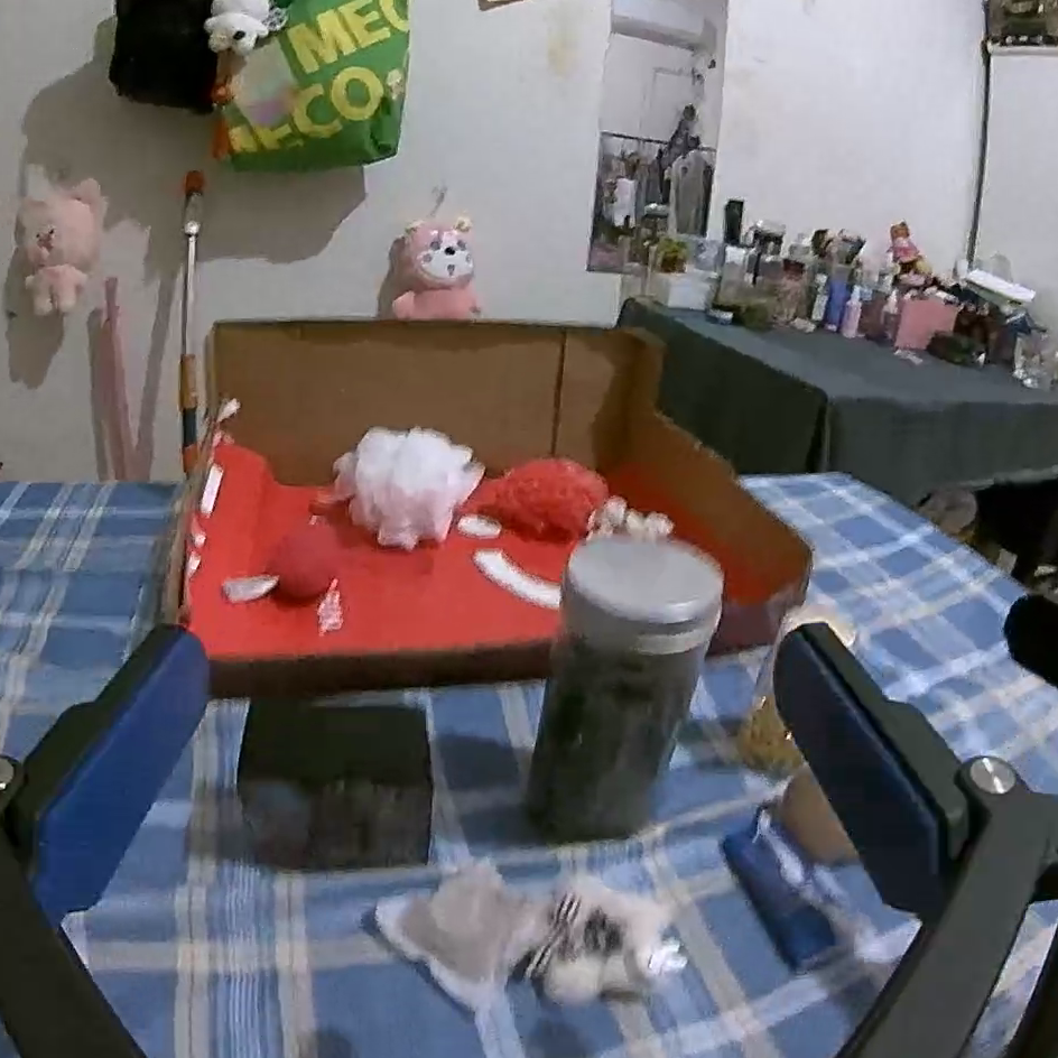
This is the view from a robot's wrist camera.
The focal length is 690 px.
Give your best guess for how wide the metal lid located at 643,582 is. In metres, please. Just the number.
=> 0.055
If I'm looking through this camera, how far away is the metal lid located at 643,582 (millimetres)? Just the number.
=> 230
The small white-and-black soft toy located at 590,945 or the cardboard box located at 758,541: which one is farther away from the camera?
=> cardboard box
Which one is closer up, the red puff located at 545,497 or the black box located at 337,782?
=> black box
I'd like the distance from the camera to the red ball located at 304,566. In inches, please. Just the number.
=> 15.5
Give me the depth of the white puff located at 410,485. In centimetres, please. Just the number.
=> 45.5
